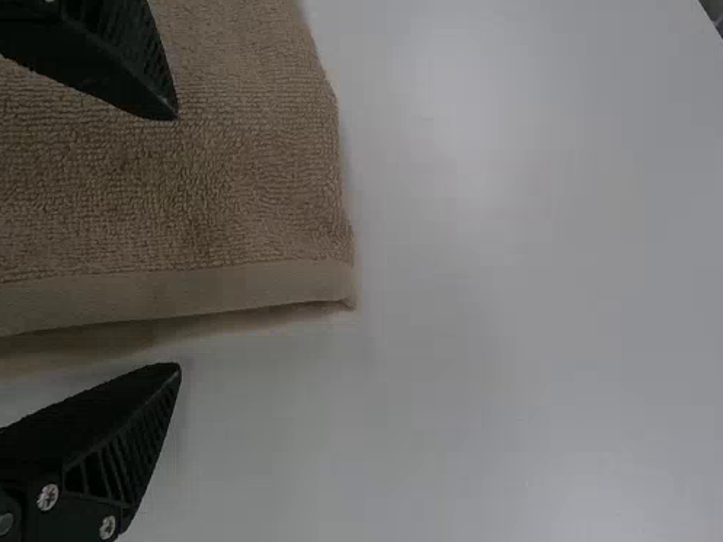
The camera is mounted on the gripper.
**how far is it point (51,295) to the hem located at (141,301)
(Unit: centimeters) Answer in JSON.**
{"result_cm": 2.7}

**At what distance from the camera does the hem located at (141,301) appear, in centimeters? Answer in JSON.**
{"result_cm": 20.0}

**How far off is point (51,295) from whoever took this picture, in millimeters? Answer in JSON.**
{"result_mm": 190}

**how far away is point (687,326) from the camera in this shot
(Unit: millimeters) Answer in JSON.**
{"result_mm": 282}

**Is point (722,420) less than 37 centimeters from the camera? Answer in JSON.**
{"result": true}

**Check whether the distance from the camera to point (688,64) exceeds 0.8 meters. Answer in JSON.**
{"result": false}

